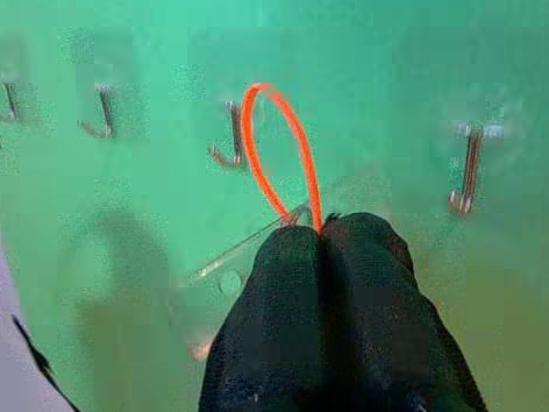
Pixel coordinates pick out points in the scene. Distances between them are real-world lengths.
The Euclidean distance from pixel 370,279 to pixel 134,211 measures 0.19 metres.
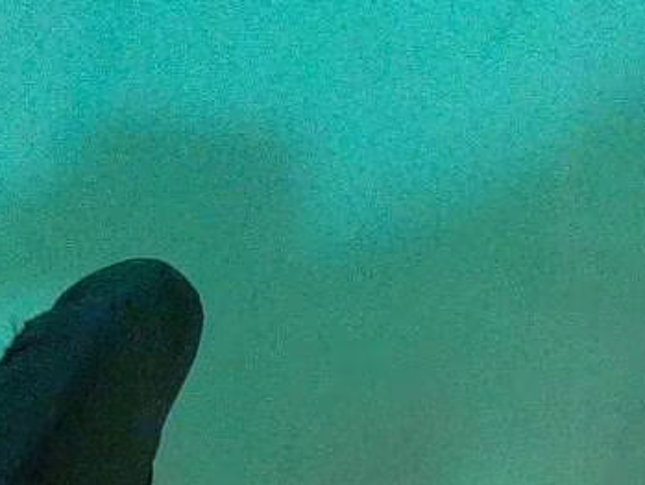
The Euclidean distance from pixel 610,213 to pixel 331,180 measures 0.07 metres.
